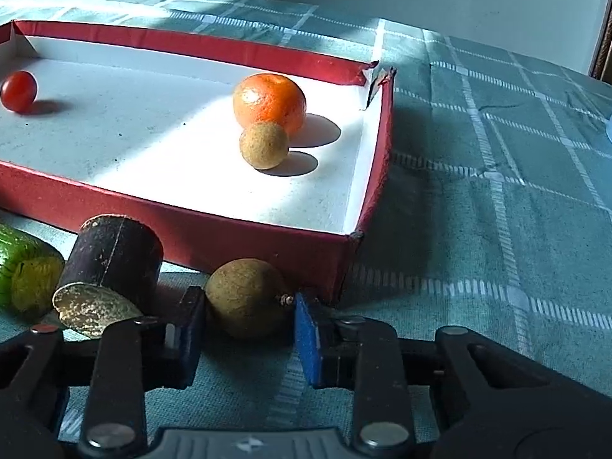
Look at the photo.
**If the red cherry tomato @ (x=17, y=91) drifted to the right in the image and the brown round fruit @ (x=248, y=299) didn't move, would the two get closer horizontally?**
yes

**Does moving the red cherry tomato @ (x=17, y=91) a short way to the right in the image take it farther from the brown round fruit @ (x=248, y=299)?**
no

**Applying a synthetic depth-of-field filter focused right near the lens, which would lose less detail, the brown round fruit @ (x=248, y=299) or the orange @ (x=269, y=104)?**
the brown round fruit

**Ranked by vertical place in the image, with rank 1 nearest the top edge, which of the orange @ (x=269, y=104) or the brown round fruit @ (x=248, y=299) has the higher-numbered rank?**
the brown round fruit

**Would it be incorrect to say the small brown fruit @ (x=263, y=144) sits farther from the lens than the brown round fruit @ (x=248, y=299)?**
no

